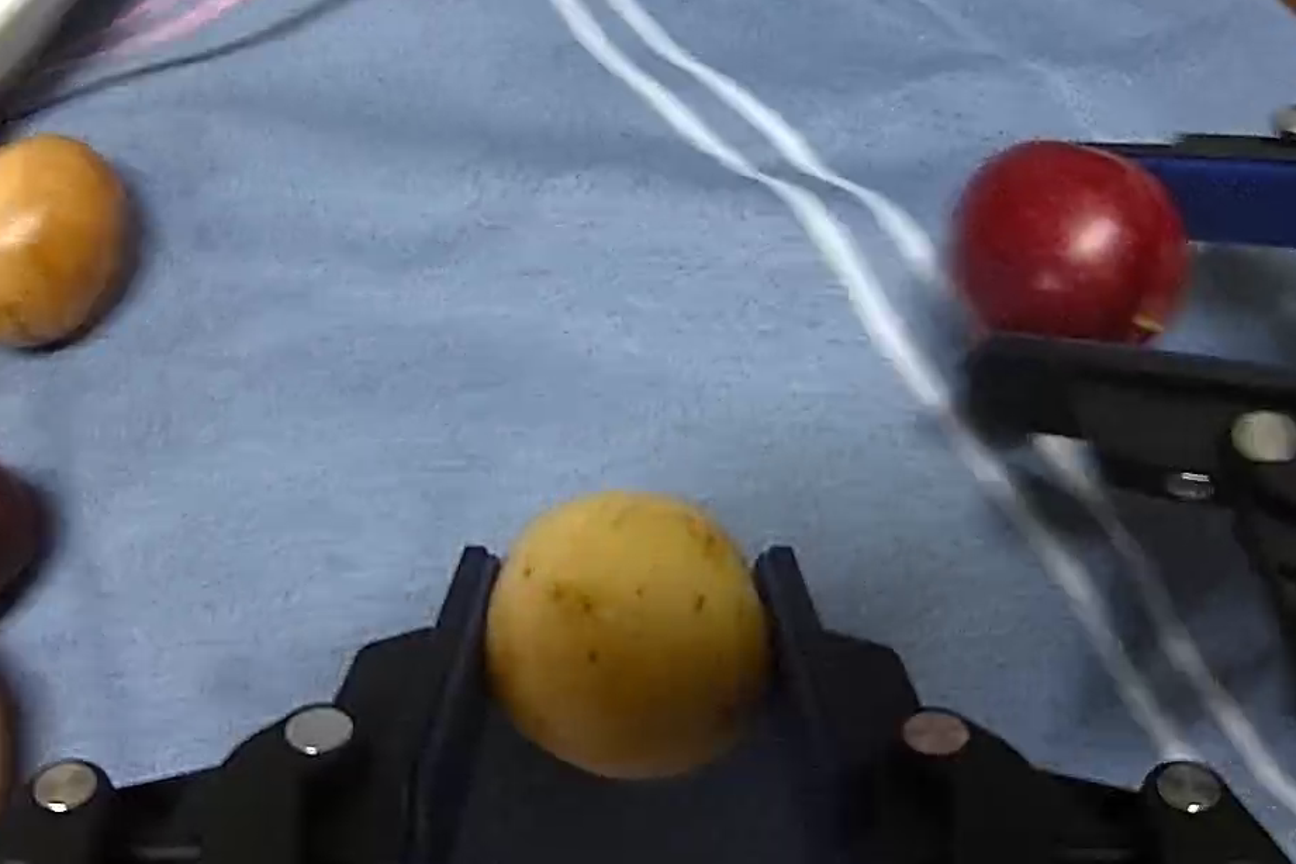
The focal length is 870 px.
Planning a pinch grasp on the yellow fruit: how wide is it? Reply in plain English.
Answer: My estimate is 34mm.
Could you tell me how far apart the table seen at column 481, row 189 and the yellow fruit seen at column 626, row 632 really are? Reply in plain English.
Answer: I get 100mm.
What's the z-distance of the yellow fruit from the camera? Reply in plain English.
Answer: Roughly 93mm.
